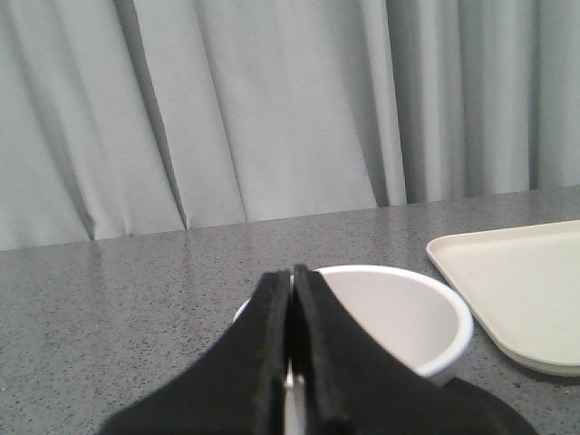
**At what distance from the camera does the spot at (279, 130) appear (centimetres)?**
62.6 cm, roughly.

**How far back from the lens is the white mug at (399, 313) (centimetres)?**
21.5 cm or so.

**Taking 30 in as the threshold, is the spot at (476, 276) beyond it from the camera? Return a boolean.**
False

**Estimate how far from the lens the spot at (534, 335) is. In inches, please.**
Estimated at 11.6 in.

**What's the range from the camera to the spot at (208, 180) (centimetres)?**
Depth: 62.8 cm.

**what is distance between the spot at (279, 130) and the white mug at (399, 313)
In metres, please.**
Roughly 0.443 m in a straight line.

